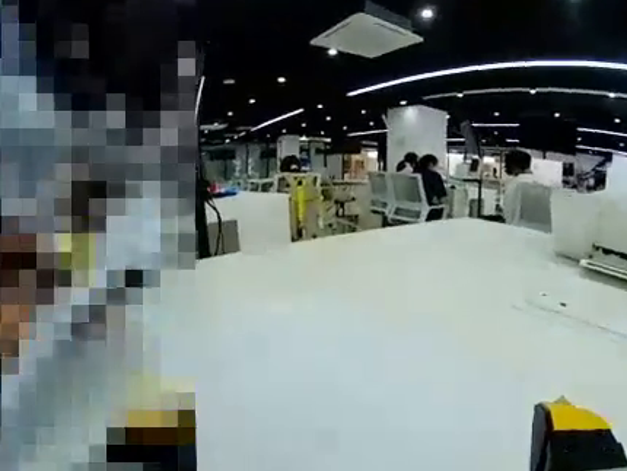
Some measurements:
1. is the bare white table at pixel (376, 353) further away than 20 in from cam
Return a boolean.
False
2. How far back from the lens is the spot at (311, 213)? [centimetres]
Close to 271.1 cm.
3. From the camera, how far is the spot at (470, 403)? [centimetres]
Approximately 16.3 cm.
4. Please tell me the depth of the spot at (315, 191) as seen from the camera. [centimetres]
Approximately 272.3 cm.
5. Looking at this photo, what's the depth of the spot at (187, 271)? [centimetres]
I'd say 48.3 cm.
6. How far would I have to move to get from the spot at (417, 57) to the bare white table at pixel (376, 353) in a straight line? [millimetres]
I get 4643 mm.
